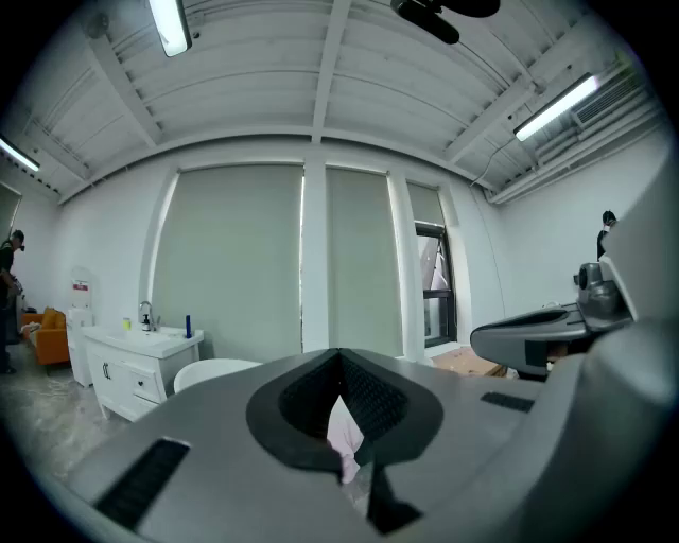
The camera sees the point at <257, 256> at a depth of 4.5 ft.
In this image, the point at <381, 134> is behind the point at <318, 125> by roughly 0.6 ft.
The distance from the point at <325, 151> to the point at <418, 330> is 6.8 ft.
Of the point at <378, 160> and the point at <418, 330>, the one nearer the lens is the point at <418, 330>.
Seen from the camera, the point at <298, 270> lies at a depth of 4.7 ft.
